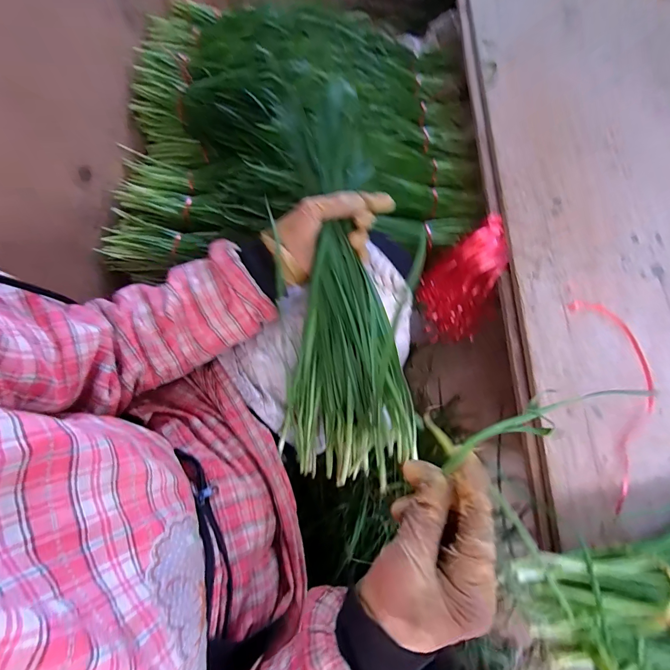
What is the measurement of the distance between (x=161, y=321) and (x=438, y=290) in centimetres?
41.2

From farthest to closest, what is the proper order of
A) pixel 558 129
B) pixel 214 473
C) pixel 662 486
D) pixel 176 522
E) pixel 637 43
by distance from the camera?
pixel 637 43
pixel 558 129
pixel 662 486
pixel 214 473
pixel 176 522

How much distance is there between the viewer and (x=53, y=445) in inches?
7.21

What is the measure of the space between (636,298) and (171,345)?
1.894 ft

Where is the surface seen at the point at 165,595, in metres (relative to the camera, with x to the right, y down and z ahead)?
(-0.104, 0.159, 0.206)

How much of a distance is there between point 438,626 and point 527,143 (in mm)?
636

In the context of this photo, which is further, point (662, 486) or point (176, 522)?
point (662, 486)

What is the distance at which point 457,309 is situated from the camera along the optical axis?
21.26 inches

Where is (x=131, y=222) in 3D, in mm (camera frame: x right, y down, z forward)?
(-390, -215, 646)

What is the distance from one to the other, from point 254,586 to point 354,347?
0.242 metres

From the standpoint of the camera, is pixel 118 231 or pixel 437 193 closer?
pixel 118 231

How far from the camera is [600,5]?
2.161ft

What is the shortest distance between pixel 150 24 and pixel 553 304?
976 millimetres

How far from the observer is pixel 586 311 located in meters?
0.436

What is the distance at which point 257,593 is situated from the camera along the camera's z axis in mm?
310

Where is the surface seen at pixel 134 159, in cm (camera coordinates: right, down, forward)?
(-40.7, -35.6, 68.3)

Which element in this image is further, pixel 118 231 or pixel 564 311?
pixel 118 231

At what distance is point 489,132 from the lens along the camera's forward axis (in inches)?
21.02

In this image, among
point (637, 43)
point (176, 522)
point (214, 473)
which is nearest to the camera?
point (176, 522)

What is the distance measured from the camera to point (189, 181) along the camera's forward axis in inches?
27.30

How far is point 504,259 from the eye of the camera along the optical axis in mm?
481

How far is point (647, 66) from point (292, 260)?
75.8 centimetres

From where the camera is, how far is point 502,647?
614 mm
